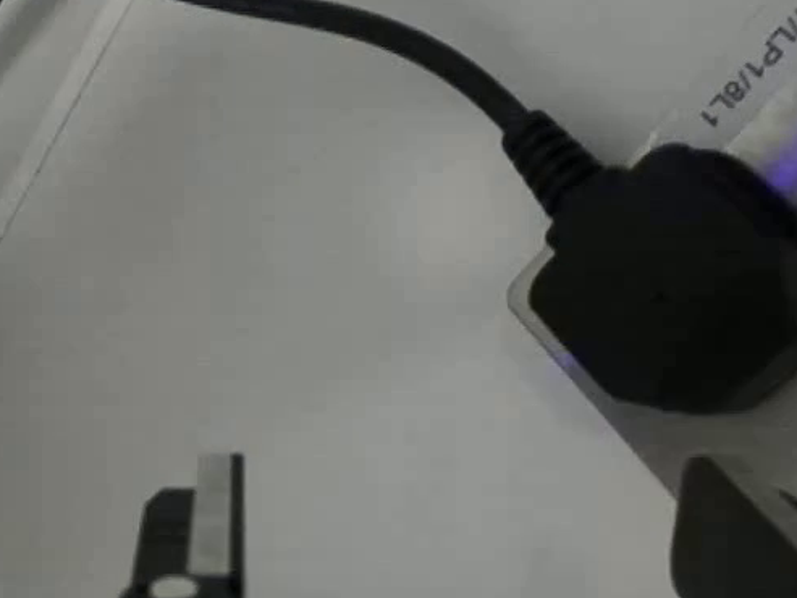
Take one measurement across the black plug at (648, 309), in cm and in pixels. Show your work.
True span ≈ 4.9 cm
Edges: (629, 400), (684, 148)
Span in pixels = √((684 − 629)² + (400 − 148)²) = 258 px
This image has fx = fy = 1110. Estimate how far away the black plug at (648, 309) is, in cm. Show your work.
Depth = focal length × true span ÷ span in pixels = 1110 × 4.9 ÷ 258 = 21.1 cm
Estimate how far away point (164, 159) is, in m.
0.336
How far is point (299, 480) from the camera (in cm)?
30.4
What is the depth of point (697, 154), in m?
0.211
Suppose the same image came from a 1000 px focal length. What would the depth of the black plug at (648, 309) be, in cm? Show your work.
Depth = focal length × true span ÷ span in pixels = 1000 × 4.9 ÷ 258 = 19.0 cm
